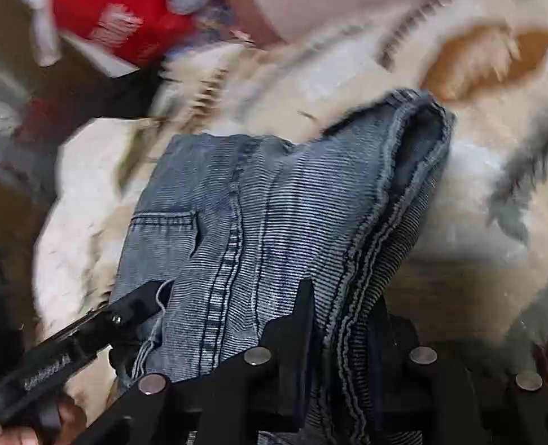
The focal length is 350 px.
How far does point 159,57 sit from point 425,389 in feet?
2.72

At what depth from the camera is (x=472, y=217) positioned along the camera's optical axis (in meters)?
0.18

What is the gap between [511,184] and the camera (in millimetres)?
179

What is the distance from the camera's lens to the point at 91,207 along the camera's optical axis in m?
0.61

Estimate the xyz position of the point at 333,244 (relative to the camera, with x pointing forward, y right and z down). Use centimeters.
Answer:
(12.2, 2.1, 0.8)

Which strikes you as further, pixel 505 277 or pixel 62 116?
pixel 62 116

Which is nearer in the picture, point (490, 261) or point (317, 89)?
point (490, 261)

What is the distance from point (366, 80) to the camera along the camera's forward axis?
0.33 meters

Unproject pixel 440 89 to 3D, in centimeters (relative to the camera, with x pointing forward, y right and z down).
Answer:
(25.8, 14.1, -11.5)

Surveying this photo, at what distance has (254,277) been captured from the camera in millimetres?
140

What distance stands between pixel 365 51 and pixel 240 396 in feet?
1.29

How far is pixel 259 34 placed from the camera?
0.57m

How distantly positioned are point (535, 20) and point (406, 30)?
15.2 centimetres

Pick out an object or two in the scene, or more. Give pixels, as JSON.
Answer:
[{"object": "pants", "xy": [271, 184]}]

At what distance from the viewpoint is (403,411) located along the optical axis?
63 mm

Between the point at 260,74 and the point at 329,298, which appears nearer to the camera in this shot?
the point at 329,298

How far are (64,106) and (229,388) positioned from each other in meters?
1.38

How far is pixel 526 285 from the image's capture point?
14.4cm
